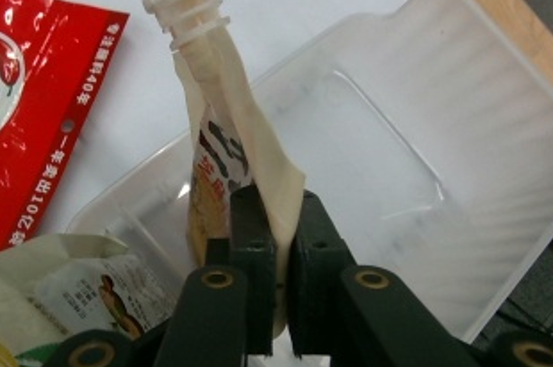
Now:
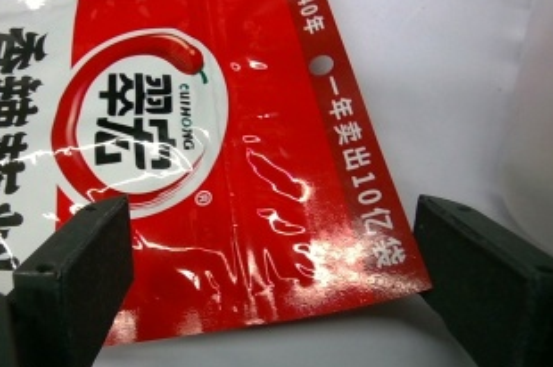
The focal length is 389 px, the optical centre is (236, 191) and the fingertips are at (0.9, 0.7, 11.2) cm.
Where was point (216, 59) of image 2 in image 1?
[24, 84]
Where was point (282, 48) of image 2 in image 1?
[58, 102]
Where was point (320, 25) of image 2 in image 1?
[84, 101]
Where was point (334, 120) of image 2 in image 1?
[49, 160]
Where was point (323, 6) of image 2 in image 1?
[95, 90]
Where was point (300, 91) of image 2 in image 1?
[47, 134]
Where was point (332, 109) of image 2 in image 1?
[53, 154]
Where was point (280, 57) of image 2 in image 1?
[54, 107]
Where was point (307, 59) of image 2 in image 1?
[64, 117]
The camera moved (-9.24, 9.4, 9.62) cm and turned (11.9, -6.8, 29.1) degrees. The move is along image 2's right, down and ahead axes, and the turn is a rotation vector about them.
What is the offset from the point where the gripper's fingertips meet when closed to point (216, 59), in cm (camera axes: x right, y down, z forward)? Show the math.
In image 1: (24, 84)
Lens distortion: small
Corrected for the turn = (24, 84) rotated by (-11.9, 6.8, -29.1) degrees = (76, 265)
Shift in y = 265 - 59 = 206 px
Pixels from centre = 265 - 191 = 74 px
Depth = (focal length * move down - pixels from centre * move ahead) / shift = (389 * 9.4 - 74 * 9.62) / 206 = (3656.6 - 711.88) / 206 = 2944.72 / 206 = 14.3 cm
Right of the camera = (x - centre x) * depth / focal length = (216 - 236) * 14.3 / 389 = -0.7 cm
Down from the camera = (y - centre y) * depth / focal length = (59 - 191) * 14.3 / 389 = -4.9 cm
From the fingertips = (right, down, depth) - fingertips = (-0.7, -4.9, 14.3) - (0.9, 0.7, 11.2) = (-1.6, -5.6, 3.1) cm
If I closed now, would that point be between the fingertips? no
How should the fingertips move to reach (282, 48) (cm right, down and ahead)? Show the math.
In image 1: (58, 102)
Lens distortion: small
Corrected for the turn = (58, 102) rotated by (-11.9, 6.8, -29.1) degrees = (110, 264)
Shift in y = 264 - 48 = 216 px
Pixels from centre = 264 - 191 = 73 px
Depth = (focal length * move down - pixels from centre * move ahead) / shift = (389 * 9.4 - 73 * 9.62) / 216 = (3656.6 - 702.26) / 216 = 2954.34 / 216 = 13.7 cm
Right of the camera = (x - centre x) * depth / focal length = (282 - 236) * 13.7 / 389 = 1.6 cm
Down from the camera = (y - centre y) * depth / focal length = (48 - 191) * 13.7 / 389 = -5.0 cm
From the fingertips = (right, down, depth) - fingertips = (1.6, -5.0, 13.7) - (0.9, 0.7, 11.2) = (0.7, -5.7, 2.5) cm
If I closed now, would that point be between the fingertips? no
